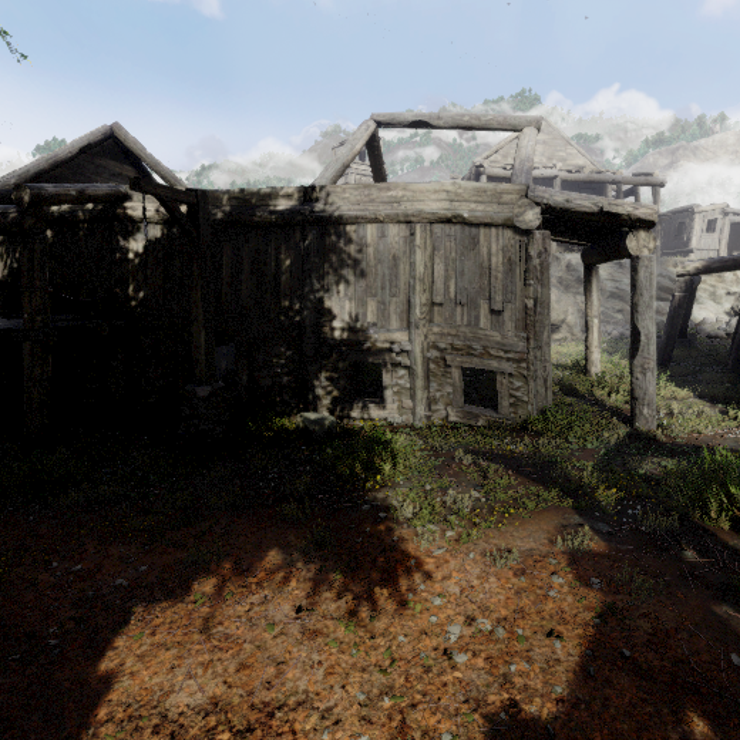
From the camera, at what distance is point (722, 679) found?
10.5ft

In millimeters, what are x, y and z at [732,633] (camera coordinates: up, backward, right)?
(-2181, -3588, 3005)

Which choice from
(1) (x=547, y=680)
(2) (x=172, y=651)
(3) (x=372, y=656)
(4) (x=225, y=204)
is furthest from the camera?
(4) (x=225, y=204)

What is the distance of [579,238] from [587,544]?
9.19 metres

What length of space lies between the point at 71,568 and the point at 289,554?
93.7 inches

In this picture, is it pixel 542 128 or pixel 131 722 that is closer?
pixel 131 722

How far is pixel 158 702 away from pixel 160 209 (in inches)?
395

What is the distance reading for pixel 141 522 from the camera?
6115 mm

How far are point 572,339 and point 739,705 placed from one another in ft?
71.9

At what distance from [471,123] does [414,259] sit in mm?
6352

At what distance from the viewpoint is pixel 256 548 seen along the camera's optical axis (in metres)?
5.44

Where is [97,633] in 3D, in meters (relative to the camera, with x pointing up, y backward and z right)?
(-2.29, -4.19, -2.36)

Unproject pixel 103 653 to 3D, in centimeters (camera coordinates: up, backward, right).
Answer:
(-235, -400, -220)

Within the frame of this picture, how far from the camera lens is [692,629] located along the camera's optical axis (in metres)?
3.67

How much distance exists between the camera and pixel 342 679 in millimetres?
3519

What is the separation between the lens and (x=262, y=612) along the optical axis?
434cm

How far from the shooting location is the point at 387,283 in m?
9.71

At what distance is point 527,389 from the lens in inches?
362

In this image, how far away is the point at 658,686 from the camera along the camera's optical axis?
3195mm

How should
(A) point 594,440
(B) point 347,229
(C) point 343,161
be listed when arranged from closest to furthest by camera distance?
(A) point 594,440 → (B) point 347,229 → (C) point 343,161

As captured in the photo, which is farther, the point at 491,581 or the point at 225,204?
the point at 225,204

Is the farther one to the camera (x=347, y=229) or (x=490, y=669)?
(x=347, y=229)

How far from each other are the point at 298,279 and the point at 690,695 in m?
9.13
